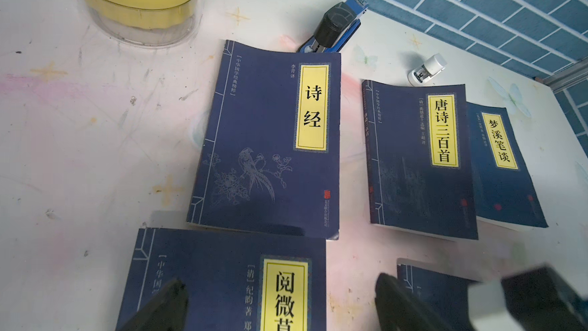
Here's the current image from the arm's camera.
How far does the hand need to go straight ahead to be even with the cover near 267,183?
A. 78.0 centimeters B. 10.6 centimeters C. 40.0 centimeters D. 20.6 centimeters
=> B.
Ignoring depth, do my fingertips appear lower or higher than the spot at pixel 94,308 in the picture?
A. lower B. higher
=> B.
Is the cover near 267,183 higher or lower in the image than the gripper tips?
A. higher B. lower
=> A.
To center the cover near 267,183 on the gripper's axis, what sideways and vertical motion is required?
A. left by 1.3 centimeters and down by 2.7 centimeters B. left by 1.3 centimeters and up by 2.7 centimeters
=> A.
